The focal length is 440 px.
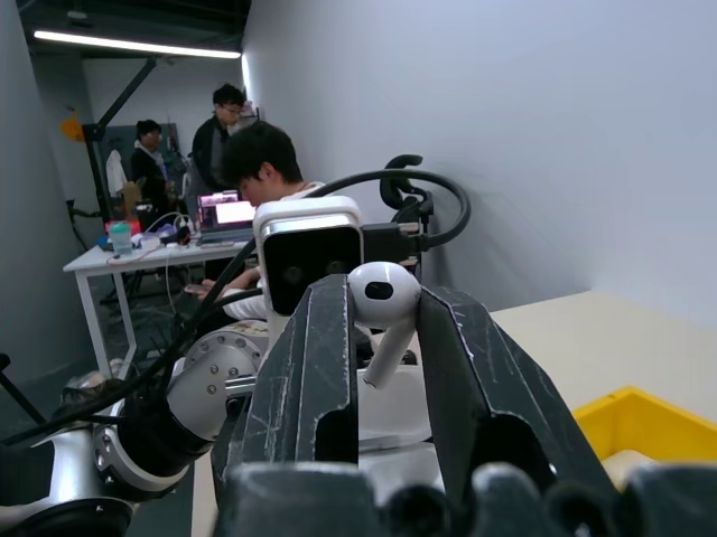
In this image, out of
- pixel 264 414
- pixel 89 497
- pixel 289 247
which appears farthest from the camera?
pixel 89 497

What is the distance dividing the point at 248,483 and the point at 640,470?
0.044 meters

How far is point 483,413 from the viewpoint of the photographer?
61mm

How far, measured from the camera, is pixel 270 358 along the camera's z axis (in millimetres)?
68

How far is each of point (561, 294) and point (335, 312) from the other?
3.174 feet

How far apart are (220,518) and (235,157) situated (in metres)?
1.245

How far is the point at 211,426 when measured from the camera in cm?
27.3

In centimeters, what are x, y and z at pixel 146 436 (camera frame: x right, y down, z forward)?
(-12.7, 10.4, 26.9)

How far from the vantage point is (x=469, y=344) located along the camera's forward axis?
2.75 inches

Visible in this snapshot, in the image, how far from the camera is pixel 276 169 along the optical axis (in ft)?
4.003

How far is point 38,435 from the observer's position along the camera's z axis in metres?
0.282

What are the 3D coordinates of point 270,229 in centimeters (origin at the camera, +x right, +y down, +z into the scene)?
(-3.4, -1.6, 18.1)

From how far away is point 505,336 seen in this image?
0.073m

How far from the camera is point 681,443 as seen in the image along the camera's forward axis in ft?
1.256

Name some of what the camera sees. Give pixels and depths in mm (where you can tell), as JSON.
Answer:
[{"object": "desk", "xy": [127, 262]}, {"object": "glossy white earbud", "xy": [383, 303], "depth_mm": 98}]

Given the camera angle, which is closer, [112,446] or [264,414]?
[264,414]

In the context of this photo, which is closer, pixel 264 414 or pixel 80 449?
pixel 264 414
